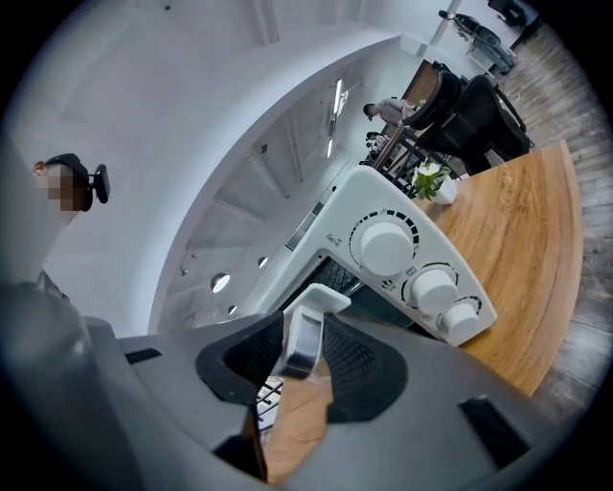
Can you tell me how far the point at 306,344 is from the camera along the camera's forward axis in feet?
0.30

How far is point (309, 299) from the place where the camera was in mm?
95

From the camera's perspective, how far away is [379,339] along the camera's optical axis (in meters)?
0.06

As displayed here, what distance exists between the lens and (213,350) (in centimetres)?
4.9

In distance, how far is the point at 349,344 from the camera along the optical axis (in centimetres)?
7.2

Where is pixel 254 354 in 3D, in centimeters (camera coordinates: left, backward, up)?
(3.0, -6.9, -6.4)

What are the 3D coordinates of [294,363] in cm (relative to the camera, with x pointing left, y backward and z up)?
(0.8, -8.5, -8.5)

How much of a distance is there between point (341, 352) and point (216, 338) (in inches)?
2.90

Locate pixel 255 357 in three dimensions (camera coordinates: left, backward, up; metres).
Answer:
(0.030, -0.070, -0.067)

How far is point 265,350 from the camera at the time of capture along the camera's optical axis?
79 millimetres

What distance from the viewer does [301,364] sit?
8.5cm

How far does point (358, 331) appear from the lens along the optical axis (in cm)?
7.3

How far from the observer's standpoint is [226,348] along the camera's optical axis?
5.2cm
